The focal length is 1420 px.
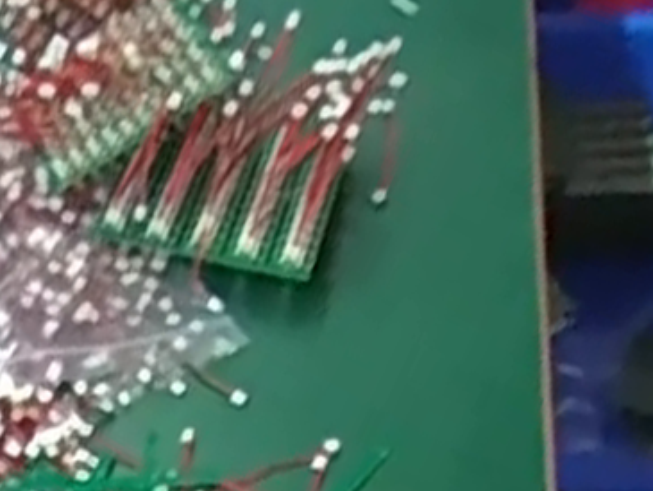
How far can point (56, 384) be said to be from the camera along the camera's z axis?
504 mm

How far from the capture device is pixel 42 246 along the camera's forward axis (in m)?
0.55

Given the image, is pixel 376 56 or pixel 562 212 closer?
pixel 376 56

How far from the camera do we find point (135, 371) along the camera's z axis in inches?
20.60

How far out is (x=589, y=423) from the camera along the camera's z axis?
3.120 feet

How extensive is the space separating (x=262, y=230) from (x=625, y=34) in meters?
0.56

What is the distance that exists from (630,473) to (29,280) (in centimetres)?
41.2

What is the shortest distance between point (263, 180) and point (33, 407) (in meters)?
0.13

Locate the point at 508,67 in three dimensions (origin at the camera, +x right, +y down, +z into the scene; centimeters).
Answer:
(8.3, -8.1, 65.2)

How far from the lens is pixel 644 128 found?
1.06 meters

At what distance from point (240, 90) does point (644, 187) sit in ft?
1.89

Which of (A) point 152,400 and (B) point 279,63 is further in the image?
(B) point 279,63

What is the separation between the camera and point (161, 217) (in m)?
0.56

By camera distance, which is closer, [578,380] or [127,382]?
[127,382]

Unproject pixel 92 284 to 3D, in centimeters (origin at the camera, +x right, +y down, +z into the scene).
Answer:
(-8.9, 1.5, 53.5)

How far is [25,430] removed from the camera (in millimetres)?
494

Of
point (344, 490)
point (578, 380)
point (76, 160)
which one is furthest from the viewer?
point (578, 380)

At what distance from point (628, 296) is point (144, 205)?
1.892 feet

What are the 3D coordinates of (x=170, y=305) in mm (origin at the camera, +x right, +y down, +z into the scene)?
(-60, 23, 544)

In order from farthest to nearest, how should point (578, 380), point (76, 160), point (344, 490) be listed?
point (578, 380), point (76, 160), point (344, 490)

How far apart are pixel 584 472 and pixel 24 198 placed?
0.39 metres

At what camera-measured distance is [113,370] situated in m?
0.52

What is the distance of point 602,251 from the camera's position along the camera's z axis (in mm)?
1039
